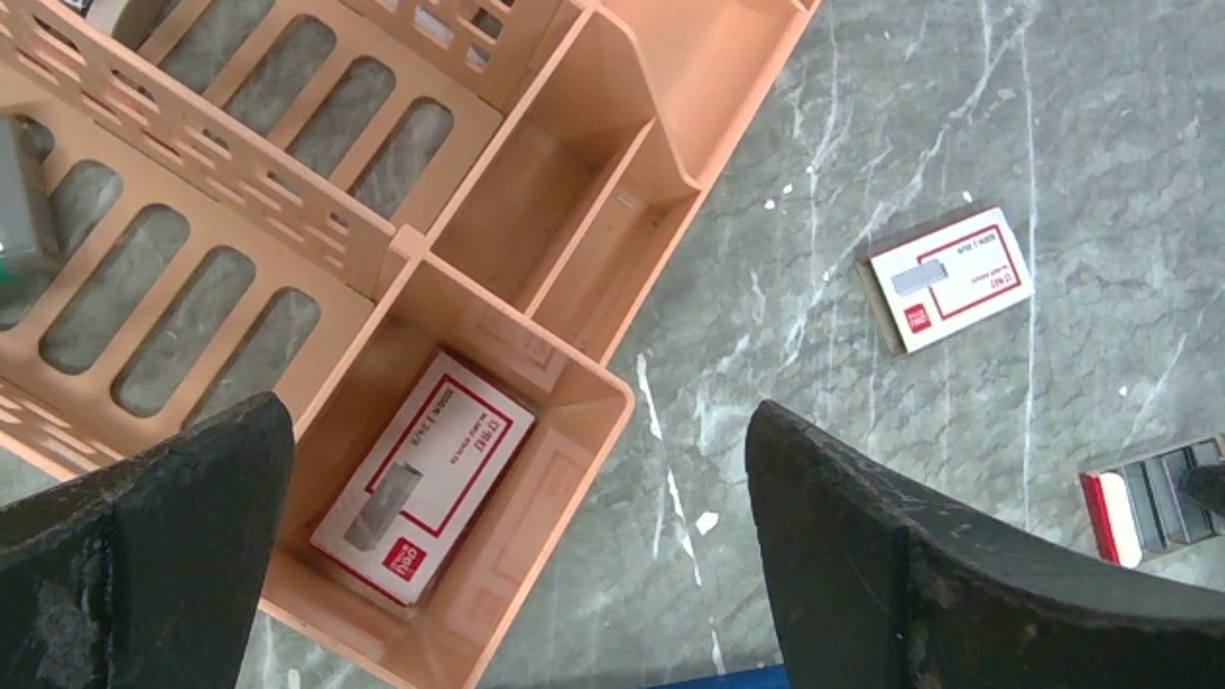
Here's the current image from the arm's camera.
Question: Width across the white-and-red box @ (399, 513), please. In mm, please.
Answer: 37 millimeters.

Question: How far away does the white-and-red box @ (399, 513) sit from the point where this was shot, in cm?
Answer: 25.1 centimeters.

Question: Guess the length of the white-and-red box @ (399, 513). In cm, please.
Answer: 6.9 centimeters.

